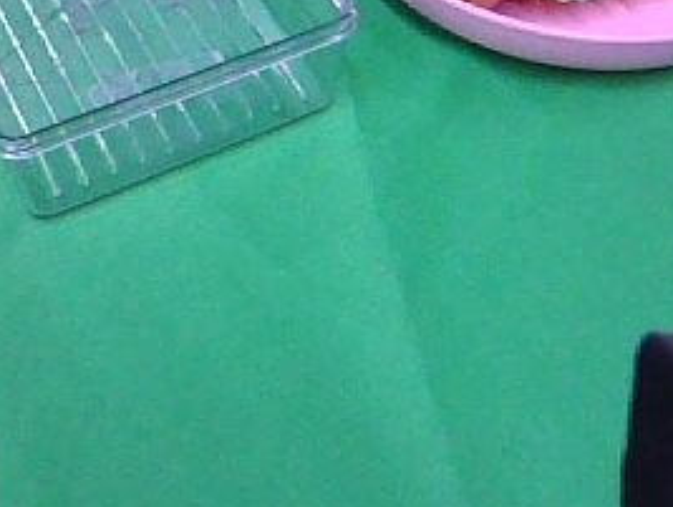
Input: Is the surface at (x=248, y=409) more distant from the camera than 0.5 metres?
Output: No
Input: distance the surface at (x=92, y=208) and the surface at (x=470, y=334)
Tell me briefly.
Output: Straight line: 0.138 metres.
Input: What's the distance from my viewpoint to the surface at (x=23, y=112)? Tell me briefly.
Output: Maybe 0.458 metres.
